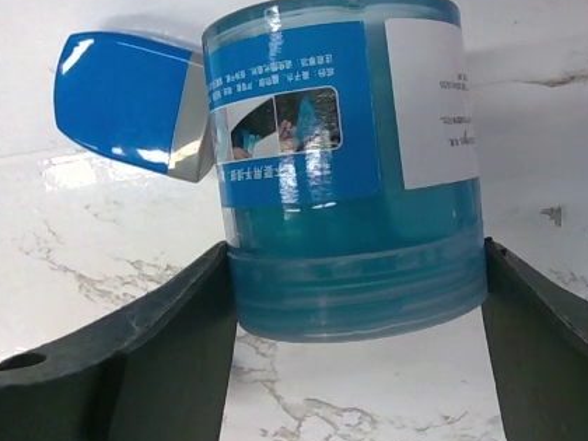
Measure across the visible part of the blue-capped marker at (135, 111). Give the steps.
Physical size ≈ 4.1 cm
Edges: (124, 162), (153, 39)
Size in the image = √((153 - 124)² + (162 - 39)²) = 126 px
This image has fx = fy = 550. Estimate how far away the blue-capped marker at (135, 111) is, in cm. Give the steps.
Distance = focal length × physical size / size in the image = 550 × 4.1 / 126 = 17.9 cm
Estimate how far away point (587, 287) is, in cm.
22.5
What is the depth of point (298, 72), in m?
0.11
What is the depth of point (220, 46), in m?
0.12
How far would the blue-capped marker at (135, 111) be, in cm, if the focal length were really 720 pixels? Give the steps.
Distance = focal length × physical size / size in the image = 720 × 4.1 / 126 = 23.4 cm
